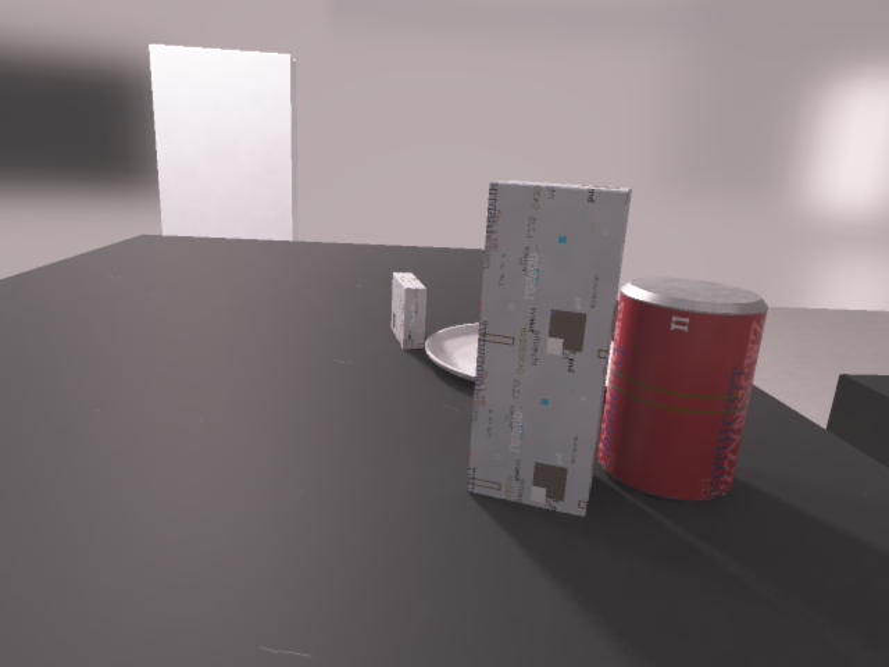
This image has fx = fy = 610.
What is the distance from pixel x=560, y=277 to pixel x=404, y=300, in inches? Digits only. 11.0
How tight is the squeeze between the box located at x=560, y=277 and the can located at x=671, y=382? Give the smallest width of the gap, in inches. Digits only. 0.2
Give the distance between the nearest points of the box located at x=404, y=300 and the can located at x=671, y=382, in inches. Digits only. 8.8
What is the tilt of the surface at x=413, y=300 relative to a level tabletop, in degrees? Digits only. 90
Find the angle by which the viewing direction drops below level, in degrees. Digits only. 16
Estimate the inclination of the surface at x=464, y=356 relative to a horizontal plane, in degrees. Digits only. 0
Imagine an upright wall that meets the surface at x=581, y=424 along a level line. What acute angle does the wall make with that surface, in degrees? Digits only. 0
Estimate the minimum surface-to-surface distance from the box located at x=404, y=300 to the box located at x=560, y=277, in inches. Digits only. 8.2
